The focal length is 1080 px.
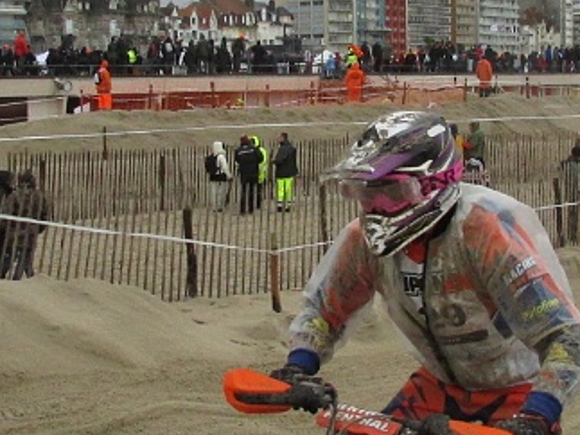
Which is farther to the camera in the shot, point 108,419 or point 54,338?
point 54,338

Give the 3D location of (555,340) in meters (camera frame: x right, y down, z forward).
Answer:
(0.85, 0.39, 3.47)

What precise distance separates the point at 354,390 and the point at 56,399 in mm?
2484

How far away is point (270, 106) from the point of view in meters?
27.6

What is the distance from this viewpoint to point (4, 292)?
9027mm

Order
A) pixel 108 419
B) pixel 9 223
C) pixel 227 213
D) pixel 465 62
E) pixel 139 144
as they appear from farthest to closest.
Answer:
pixel 465 62 → pixel 139 144 → pixel 227 213 → pixel 9 223 → pixel 108 419

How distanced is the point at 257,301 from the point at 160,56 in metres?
21.6

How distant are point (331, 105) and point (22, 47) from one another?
366 inches

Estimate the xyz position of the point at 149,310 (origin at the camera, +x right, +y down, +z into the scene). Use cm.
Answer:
(-130, 84, 1018)

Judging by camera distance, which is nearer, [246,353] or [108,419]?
[108,419]

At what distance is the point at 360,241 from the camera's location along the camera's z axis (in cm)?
393

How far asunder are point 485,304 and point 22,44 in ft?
93.9

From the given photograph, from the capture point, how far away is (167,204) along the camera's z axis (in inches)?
664

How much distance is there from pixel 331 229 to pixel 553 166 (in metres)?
7.68

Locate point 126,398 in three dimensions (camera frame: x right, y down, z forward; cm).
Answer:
(-113, 124, 766)

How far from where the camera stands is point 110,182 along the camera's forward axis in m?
15.9

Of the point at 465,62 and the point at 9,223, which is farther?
the point at 465,62

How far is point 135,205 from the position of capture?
15.9m

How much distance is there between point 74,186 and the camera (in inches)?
619

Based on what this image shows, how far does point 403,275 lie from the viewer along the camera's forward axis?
379 centimetres

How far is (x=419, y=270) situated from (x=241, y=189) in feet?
46.8

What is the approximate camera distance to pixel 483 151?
60.8 feet

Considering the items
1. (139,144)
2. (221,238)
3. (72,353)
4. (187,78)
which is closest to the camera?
(72,353)
